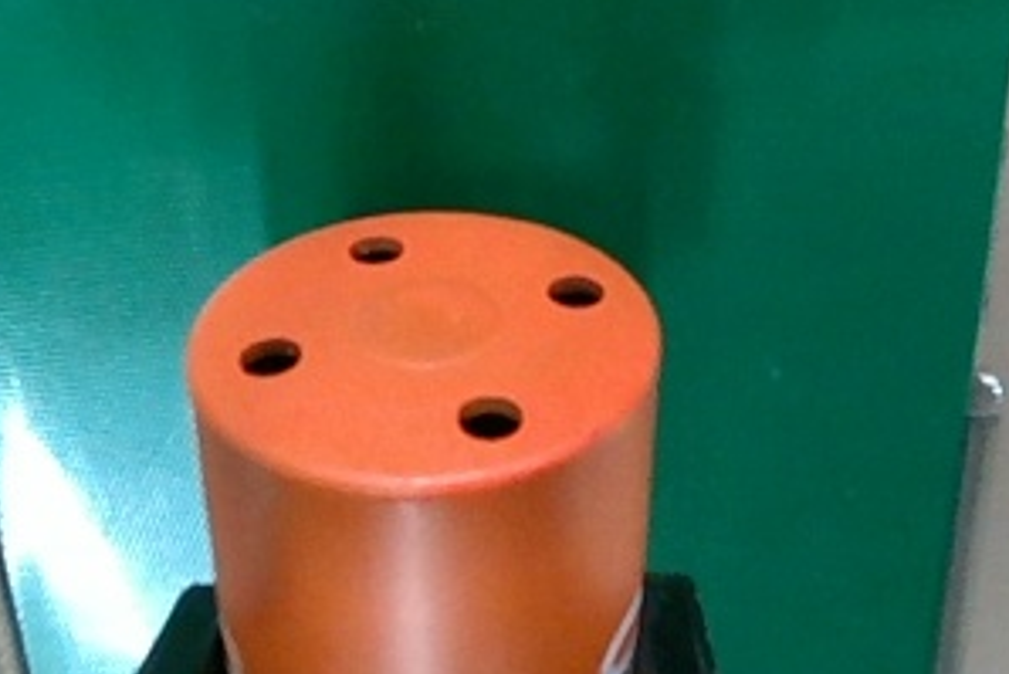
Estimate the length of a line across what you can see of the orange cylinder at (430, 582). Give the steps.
Physical span ≈ 4.0 cm
Opposite edges: (218, 582), (641, 582)
Span in the image = 641 - 218 = 423 px
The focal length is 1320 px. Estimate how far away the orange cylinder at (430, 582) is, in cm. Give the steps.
Depth = focal length * physical span / span in the image = 1320 * 4.0 / 423 = 12.5 cm
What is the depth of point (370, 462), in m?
0.108
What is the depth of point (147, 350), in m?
0.185
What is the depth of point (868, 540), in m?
0.210
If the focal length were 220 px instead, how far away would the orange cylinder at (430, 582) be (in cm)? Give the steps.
Depth = focal length * physical span / span in the image = 220 * 4.0 / 423 = 2.1 cm
